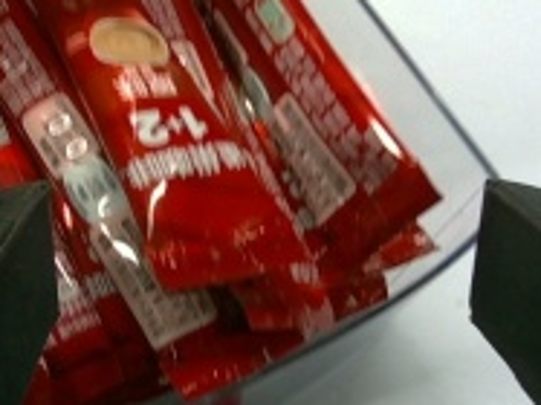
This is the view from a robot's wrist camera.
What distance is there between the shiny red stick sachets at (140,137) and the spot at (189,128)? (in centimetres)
0.9 cm
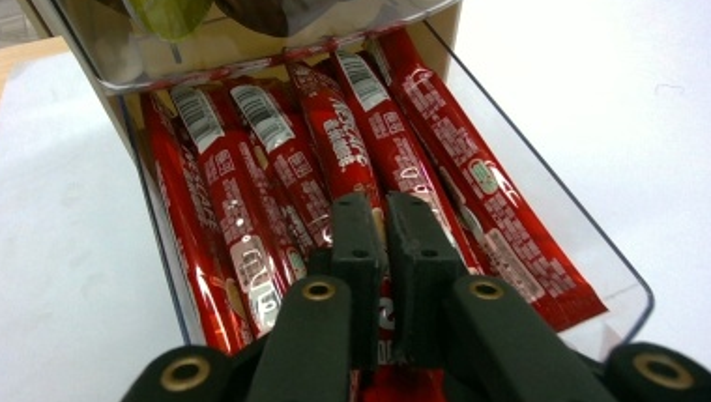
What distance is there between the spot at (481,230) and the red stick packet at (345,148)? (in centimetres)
5.5 cm
